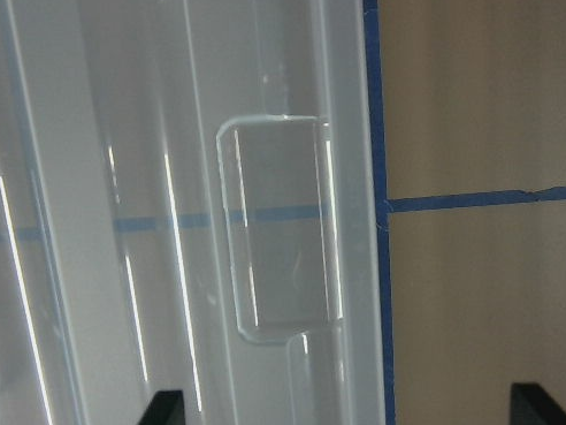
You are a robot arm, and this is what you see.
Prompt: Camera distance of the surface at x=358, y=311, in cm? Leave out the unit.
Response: 40.9

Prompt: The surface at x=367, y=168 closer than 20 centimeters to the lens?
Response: no

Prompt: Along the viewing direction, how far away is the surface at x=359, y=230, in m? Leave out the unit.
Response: 0.394

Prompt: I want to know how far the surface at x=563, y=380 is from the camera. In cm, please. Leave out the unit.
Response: 41.7

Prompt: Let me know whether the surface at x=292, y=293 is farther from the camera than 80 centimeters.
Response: no

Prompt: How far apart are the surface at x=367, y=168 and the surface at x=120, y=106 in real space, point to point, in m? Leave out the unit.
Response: 0.180

